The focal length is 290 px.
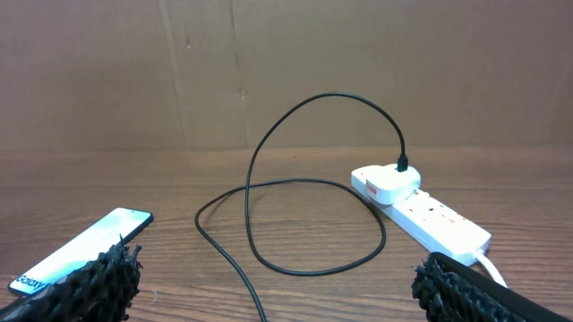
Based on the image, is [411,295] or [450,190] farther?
[450,190]

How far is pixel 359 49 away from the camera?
543 mm

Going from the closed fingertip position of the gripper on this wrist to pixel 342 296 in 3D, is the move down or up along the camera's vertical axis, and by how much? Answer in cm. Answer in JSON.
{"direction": "down", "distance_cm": 10.3}

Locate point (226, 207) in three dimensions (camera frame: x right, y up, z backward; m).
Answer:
(-0.088, -0.074, -0.447)

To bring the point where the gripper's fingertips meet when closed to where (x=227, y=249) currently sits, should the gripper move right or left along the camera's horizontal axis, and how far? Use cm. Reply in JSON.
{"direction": "left", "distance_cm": 7.0}

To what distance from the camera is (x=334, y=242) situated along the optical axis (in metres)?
0.36

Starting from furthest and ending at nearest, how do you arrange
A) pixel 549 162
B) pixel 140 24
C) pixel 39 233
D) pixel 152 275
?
pixel 140 24
pixel 549 162
pixel 39 233
pixel 152 275

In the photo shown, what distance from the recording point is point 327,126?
61.3 centimetres

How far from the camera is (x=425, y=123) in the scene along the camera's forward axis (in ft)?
1.91

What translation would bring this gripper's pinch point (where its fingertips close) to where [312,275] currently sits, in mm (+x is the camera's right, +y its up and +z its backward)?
(31, -91, -222)

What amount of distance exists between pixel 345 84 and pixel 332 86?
0.03m

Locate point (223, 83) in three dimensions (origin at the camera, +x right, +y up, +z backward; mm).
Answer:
(-126, 159, -605)

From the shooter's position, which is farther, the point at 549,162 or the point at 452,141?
the point at 452,141

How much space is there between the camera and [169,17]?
0.56 m

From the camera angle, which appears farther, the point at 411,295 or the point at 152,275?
the point at 152,275

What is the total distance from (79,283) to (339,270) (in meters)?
0.29

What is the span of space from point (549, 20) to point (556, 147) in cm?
23.3

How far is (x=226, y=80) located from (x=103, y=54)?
273 millimetres

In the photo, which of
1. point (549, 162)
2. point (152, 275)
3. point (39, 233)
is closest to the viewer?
point (152, 275)

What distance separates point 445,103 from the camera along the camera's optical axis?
1.840 ft

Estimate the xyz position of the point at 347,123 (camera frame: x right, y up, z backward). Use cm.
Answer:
(13.3, 7.5, -60.4)

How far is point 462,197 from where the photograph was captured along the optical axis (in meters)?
0.43

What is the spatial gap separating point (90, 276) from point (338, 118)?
1.854 ft

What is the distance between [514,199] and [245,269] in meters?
0.39

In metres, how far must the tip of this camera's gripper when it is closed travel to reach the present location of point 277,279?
0.24

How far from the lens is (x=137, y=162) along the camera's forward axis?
0.63 metres

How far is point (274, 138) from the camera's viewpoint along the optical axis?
25.15 inches
